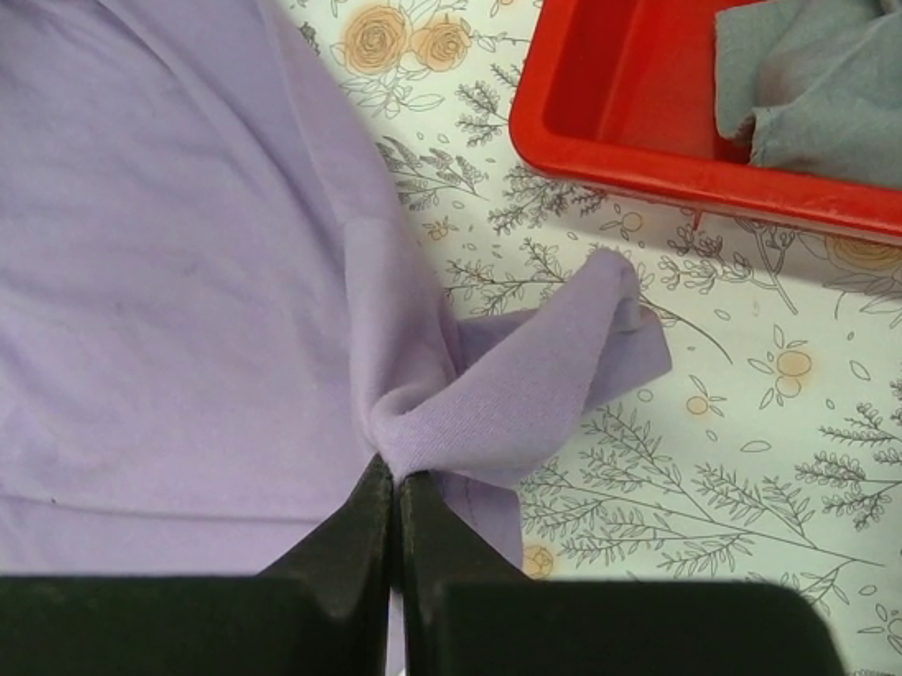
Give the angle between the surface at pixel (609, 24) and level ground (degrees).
84°

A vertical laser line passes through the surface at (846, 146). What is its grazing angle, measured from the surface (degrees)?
44°

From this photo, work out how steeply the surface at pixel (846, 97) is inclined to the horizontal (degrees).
41°

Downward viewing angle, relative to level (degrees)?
72°

